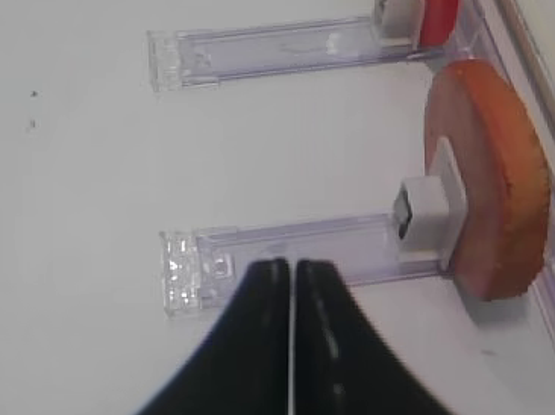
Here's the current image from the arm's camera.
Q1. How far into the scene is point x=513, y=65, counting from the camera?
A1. 38.6 centimeters

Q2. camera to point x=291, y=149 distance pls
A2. 36.4 centimeters

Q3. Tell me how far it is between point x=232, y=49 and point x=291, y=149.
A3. 7.2 centimeters

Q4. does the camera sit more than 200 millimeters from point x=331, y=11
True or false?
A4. true

